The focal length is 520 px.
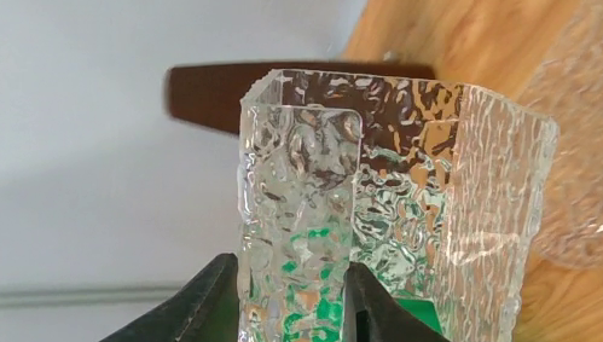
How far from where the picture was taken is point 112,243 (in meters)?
0.864

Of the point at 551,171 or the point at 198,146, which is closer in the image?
the point at 551,171

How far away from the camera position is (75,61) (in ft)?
1.866

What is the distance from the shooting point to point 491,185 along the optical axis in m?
0.174

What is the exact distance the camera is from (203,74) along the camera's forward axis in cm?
38.1

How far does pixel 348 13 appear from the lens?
56.7 centimetres

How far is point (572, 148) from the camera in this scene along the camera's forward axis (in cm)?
28.0

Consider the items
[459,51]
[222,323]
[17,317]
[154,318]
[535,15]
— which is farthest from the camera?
[17,317]

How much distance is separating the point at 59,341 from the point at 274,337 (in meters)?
0.919

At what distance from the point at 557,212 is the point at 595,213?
0.080 feet

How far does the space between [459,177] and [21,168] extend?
65.6 cm

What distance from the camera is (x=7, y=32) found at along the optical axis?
529 mm

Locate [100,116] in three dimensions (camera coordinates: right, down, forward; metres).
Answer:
(-0.242, -0.065, 0.638)

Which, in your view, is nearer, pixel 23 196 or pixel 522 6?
pixel 522 6

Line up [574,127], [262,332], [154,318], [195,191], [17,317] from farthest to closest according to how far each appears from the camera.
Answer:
[17,317] > [195,191] > [574,127] > [262,332] > [154,318]

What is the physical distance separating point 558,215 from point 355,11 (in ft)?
1.143

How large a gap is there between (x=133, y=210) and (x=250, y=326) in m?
0.708

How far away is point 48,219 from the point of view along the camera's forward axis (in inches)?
30.85

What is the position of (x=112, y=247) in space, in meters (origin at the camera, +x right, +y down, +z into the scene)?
(-0.317, 0.129, 0.873)

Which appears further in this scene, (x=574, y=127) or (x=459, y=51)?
(x=459, y=51)

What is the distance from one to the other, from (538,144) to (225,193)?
0.676 meters

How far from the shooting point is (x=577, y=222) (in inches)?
10.79

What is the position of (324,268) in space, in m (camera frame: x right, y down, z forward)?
(0.006, 0.026, 0.135)
